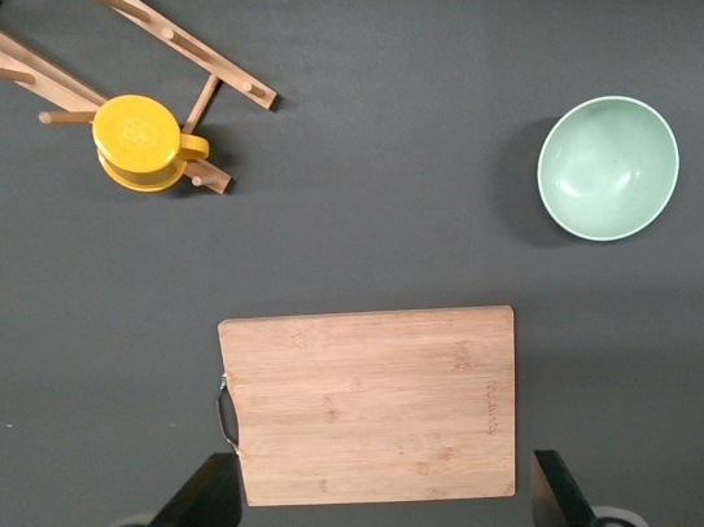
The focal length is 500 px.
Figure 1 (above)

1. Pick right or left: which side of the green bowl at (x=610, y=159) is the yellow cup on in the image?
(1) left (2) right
1
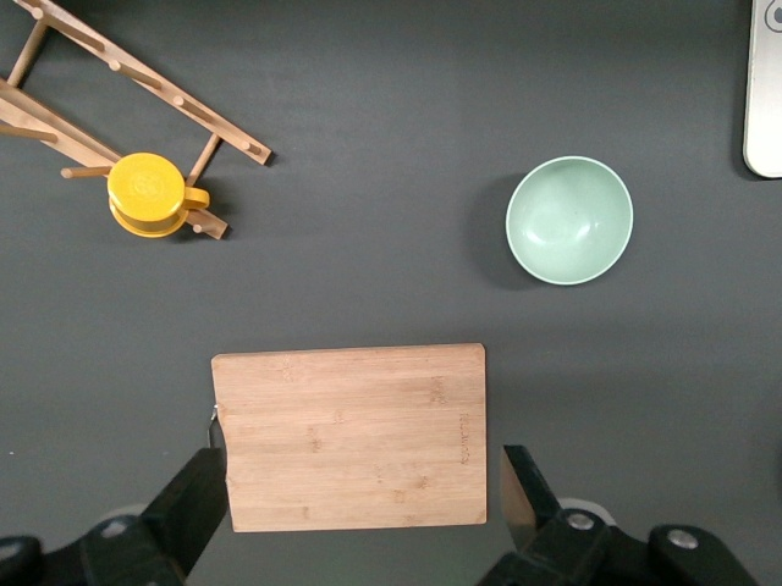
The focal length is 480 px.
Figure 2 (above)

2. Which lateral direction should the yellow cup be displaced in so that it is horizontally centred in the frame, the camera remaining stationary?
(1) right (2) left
1
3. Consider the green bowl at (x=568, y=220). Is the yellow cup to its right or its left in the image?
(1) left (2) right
1
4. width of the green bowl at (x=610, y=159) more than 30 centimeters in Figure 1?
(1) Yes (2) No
2
